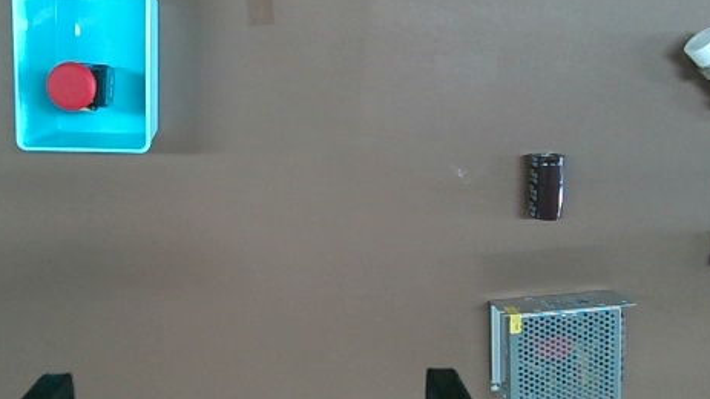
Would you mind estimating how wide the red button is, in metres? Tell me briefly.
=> Roughly 0.038 m.
